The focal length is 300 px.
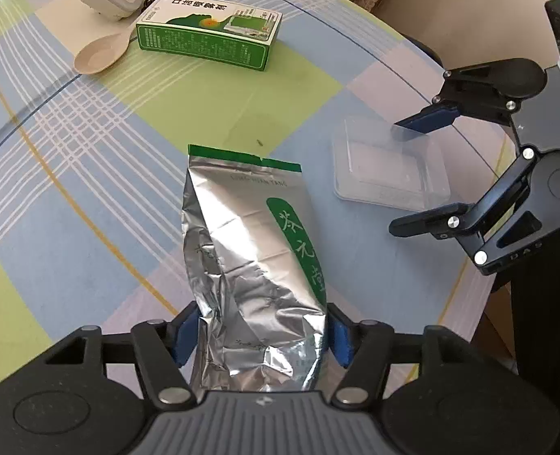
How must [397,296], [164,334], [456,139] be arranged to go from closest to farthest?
[164,334] < [397,296] < [456,139]

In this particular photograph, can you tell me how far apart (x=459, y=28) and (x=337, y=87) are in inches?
28.27

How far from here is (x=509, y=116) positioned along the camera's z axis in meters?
0.153

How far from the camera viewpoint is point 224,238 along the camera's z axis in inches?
4.53

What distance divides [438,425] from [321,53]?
9.65 inches

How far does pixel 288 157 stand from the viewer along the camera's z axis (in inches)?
6.80

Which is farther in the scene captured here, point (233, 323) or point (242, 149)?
point (242, 149)

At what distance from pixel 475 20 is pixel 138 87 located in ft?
2.715

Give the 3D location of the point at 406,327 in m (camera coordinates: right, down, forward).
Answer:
(0.073, 0.056, 0.156)

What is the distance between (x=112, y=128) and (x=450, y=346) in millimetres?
195

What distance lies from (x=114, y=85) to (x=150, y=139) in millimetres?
58

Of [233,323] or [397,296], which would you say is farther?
[397,296]

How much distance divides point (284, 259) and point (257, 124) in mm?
97

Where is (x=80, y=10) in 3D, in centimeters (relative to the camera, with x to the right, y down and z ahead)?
(-18.2, -20.6, 18.0)

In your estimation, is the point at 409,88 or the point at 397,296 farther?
the point at 409,88

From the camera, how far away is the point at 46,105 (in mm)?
149

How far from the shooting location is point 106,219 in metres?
0.138

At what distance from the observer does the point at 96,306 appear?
0.408ft

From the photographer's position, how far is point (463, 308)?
0.555ft

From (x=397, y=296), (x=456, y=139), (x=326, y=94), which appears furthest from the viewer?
(x=456, y=139)

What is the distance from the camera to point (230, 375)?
109mm

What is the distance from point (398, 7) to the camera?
0.626 meters

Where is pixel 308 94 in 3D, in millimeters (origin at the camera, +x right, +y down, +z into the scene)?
(20, -91, 193)
